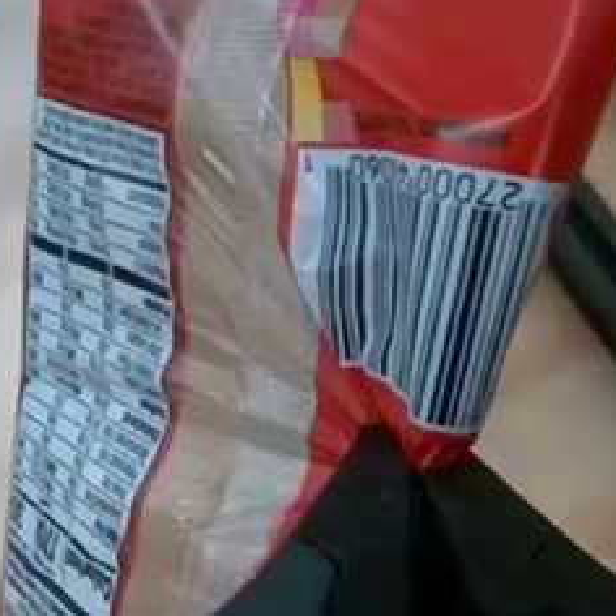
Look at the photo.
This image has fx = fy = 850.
**Question:** If a crop mistakenly cut the barcode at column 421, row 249 out of the photo, which half was removed, right or left?
**Answer:** Right.

**Question:** To move the barcode to the centre of the picture, should it be slid right or left?
**Answer:** Left.

